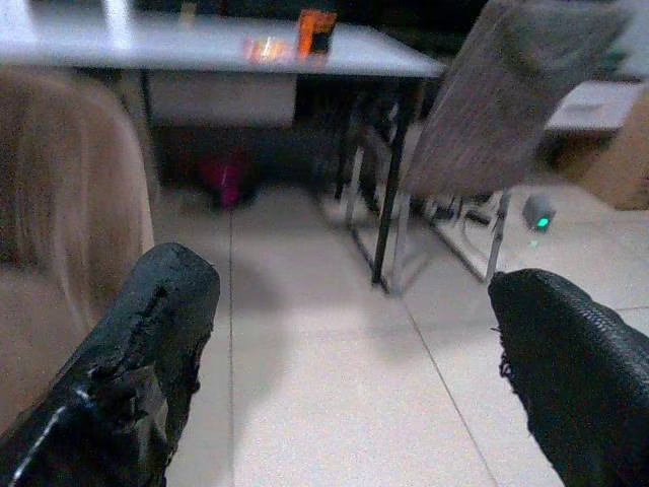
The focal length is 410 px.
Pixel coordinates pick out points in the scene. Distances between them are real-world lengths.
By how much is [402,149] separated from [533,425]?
1.104 meters

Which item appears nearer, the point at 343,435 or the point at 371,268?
the point at 343,435

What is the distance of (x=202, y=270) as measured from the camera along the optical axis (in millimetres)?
91

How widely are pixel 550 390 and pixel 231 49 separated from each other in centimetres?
107.8

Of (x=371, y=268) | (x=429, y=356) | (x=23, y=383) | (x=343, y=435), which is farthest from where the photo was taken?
(x=371, y=268)

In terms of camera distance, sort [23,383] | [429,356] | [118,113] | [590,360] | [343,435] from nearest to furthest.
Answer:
[590,360] < [23,383] < [118,113] < [343,435] < [429,356]

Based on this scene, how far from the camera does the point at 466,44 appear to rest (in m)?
0.875

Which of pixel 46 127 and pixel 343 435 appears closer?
pixel 46 127

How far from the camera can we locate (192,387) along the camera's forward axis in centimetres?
8.2

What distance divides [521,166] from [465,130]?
0.233m

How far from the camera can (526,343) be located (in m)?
0.089

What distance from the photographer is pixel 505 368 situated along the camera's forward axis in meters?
0.100

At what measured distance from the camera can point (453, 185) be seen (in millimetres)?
1158

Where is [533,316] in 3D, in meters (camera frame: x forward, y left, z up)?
(0.087, -0.044, -0.016)

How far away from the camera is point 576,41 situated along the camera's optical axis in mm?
862

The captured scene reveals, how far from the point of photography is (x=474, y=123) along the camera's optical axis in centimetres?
100.0

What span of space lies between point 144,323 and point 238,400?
1.028 m

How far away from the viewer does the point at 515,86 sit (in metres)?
0.917

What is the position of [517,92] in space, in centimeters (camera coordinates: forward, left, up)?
(93.0, -43.9, 33.3)

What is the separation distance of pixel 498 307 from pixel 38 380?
2.270 feet

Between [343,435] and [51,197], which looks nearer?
[51,197]

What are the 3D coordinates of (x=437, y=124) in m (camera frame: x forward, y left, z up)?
(1.001, -0.277, 0.281)

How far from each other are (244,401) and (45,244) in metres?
0.576
